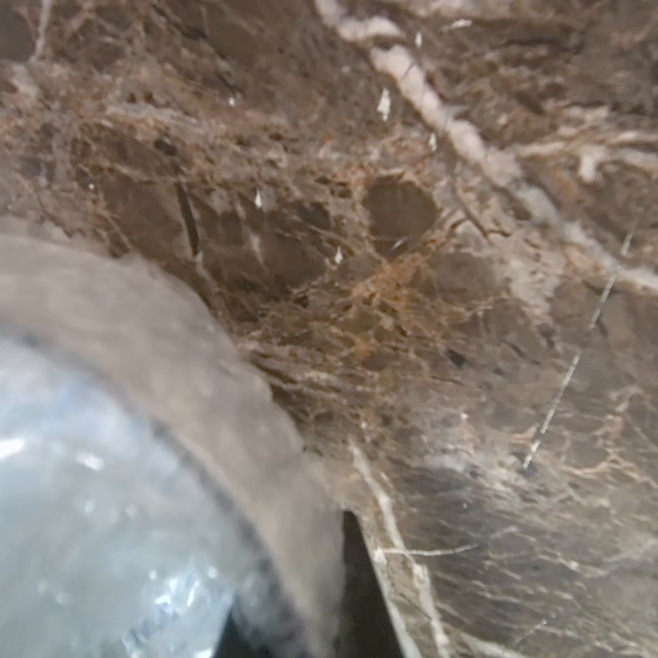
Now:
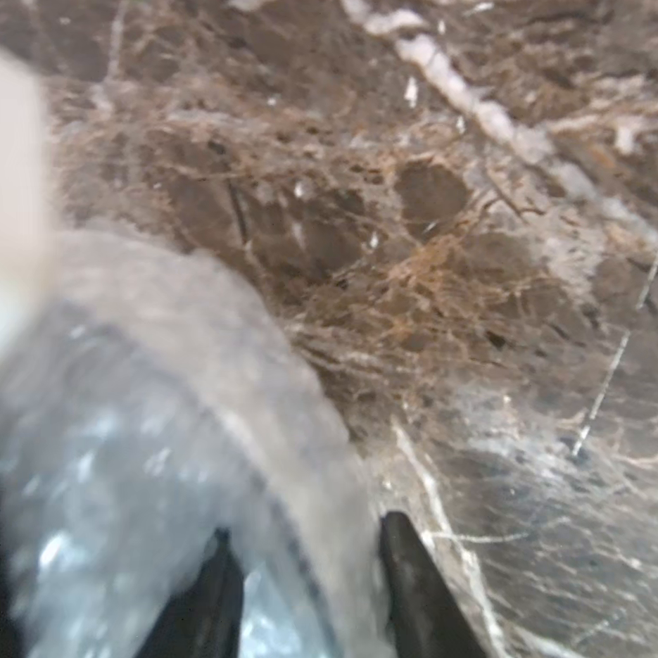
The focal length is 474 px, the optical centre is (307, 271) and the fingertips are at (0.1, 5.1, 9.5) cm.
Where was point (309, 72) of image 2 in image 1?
[276, 73]
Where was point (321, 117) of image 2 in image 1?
[286, 123]
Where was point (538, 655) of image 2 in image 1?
out of view
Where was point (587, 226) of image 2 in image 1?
[549, 250]
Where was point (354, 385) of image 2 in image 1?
[311, 405]
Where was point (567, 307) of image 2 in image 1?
[525, 327]
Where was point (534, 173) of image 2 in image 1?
[502, 195]
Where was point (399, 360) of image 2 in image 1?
[359, 379]
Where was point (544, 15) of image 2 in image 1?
[520, 38]
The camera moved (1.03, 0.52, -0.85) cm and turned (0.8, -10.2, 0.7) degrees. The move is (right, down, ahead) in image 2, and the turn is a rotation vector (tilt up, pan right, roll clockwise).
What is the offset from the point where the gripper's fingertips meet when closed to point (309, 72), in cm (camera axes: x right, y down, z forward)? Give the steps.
Same point in image 1: (276, 73)
Lens distortion: small
Corrected for the turn = (276, 73) rotated by (-0.8, 10.2, -0.7) degrees = (358, 80)
Disparity in x = 358 - 309 = 49 px
Pixels from centre = 358 - 307 = 51 px
Depth = (focal length * move right - pixels from centre * move ahead) / disparity = (474 * 1.03 - 51 * (-0.85)) / 49 = (488.22 - (-43.35)) / 49 = 531.57 / 49 = 10.8 cm
Right of the camera ~ 0.0 cm
Down from the camera ~ -4.2 cm
Offset = (right, down, depth) - fingertips = (0.0, -4.2, 10.8) - (0.1, 5.1, 9.5) = (-0.1, -9.3, 1.3) cm
Would closing now pinch that exact spot? no
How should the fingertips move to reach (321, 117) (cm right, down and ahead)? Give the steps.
Same point in image 1: (286, 123)
Lens distortion: small
Corrected for the turn = (286, 123) rotated by (-0.8, 10.2, -0.7) degrees = (369, 129)
Disparity in x = 369 - 321 = 48 px
Pixels from centre = 369 - 307 = 62 px
Depth = (focal length * move right - pixels from centre * move ahead) / disparity = (474 * 1.03 - 62 * (-0.85)) / 48 = (488.22 - (-52.7)) / 48 = 540.92 / 48 = 11.3 cm
Right of the camera ~ 0.3 cm
Down from the camera ~ -3.4 cm
Offset = (right, down, depth) - fingertips = (0.3, -3.4, 11.3) - (0.1, 5.1, 9.5) = (0.2, -8.5, 1.8) cm
Would closing now pinch that exact spot? no
